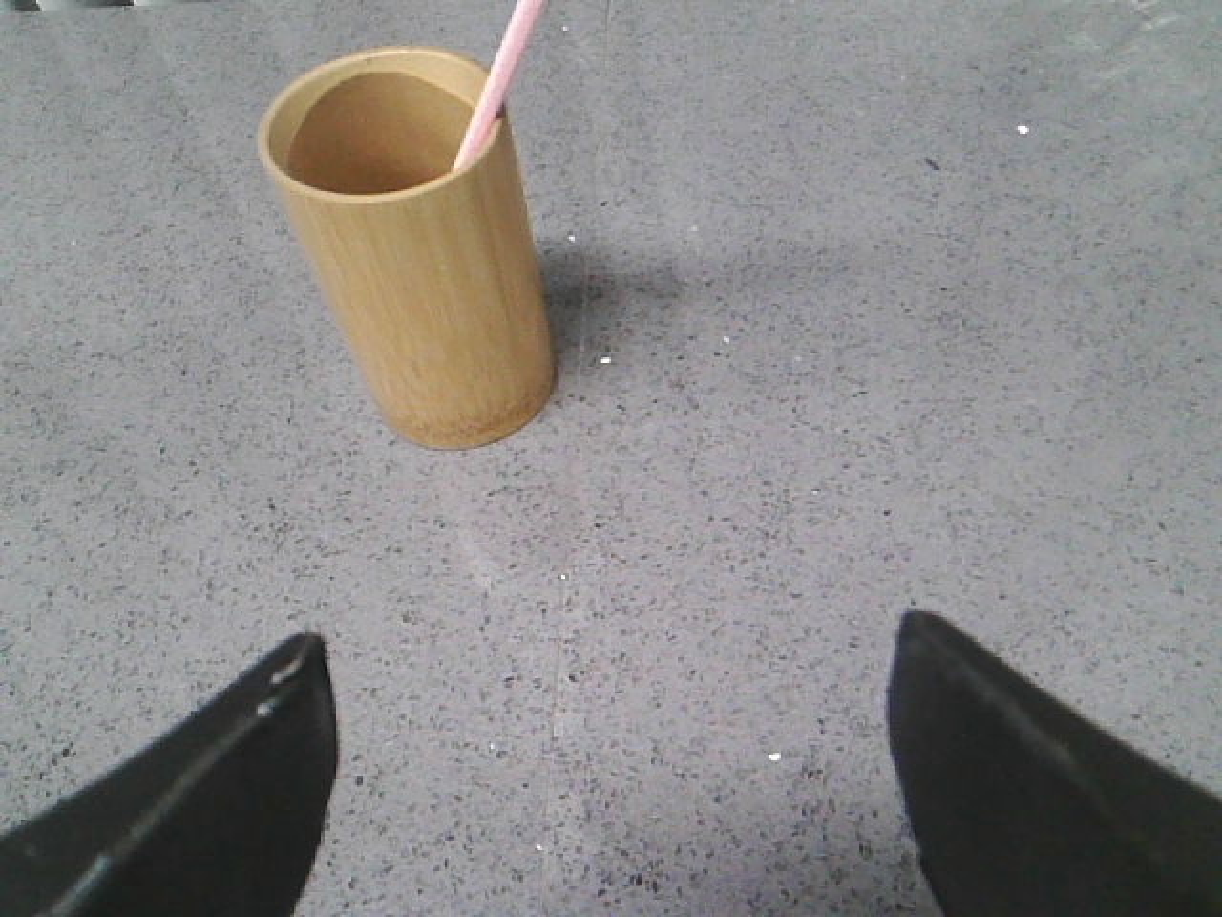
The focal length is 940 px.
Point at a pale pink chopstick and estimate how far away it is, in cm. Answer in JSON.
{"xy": [489, 104], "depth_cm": 29.0}
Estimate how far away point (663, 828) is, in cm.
29.2
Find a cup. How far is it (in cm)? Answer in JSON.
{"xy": [417, 247], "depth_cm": 29.3}
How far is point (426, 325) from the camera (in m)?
0.321
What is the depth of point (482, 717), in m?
0.316
